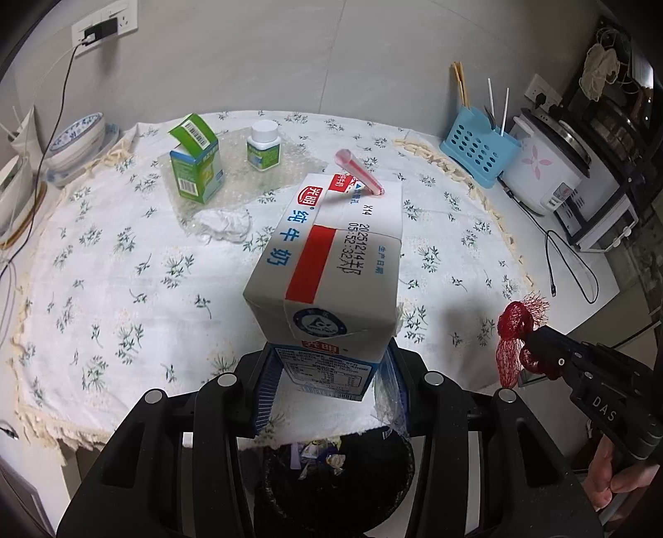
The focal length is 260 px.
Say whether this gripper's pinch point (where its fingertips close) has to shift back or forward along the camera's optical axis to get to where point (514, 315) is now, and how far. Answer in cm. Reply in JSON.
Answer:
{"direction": "forward", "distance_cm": 3.3}

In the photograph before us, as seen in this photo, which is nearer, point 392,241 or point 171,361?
point 392,241

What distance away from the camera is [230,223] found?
0.826ft

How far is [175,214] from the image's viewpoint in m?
0.284

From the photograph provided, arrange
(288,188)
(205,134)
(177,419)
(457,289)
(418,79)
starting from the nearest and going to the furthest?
1. (177,419)
2. (205,134)
3. (457,289)
4. (288,188)
5. (418,79)

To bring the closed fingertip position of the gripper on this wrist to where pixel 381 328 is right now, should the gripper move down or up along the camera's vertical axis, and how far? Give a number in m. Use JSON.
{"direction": "up", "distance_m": 0.019}

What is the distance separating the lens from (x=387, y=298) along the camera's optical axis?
0.070 metres

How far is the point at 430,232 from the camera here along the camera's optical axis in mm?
353

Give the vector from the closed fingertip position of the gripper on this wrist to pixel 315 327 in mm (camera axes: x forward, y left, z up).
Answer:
(-54, 4, 18)

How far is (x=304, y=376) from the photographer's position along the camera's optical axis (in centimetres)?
11.7

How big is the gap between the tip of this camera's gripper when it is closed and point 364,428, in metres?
0.148

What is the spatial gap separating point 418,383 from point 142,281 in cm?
28.8

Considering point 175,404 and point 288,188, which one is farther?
point 288,188

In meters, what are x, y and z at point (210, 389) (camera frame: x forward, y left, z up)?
(0.069, 0.038, -0.037)

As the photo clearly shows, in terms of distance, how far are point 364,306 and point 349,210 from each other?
0.124ft

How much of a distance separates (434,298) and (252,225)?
240 millimetres

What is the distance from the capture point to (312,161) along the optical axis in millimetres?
384

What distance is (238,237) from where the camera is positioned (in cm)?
27.5

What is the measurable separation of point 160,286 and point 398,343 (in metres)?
0.267

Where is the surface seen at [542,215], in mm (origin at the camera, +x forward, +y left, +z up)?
(513, -595, 157)

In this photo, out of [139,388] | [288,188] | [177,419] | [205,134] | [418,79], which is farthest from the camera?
[418,79]

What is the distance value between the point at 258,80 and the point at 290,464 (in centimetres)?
88.3

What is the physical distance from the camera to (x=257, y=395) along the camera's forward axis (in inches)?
2.89

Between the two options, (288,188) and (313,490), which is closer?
(288,188)

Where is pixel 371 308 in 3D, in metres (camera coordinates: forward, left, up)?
(0.067, -0.011, -0.010)

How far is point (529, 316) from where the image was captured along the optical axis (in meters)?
0.159

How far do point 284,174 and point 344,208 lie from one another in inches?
11.73
